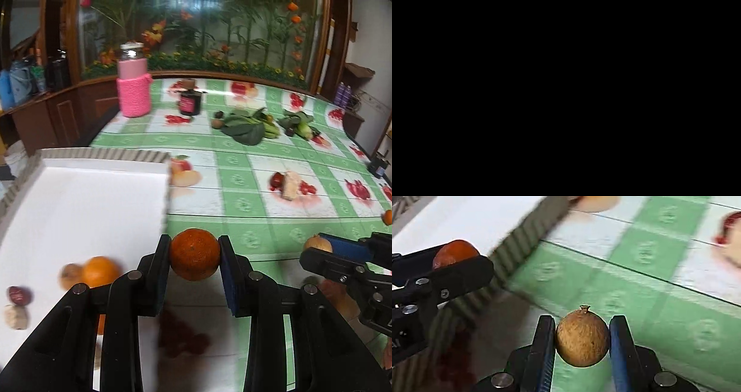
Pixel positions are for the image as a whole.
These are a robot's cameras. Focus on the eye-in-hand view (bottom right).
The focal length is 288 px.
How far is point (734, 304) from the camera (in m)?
0.17
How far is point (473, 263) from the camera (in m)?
0.16
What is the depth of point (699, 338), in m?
0.16
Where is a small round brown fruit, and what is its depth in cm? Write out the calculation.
Pixel: (581, 341)
Opposite edges: (565, 315), (598, 362)
Size in the image = √((598 - 565)² + (362 - 315)²) = 57 px
True size ≈ 2.3 cm
Distance from the camera = focal length × true size / size in the image = 288 × 2.3 / 57 = 11.6 cm
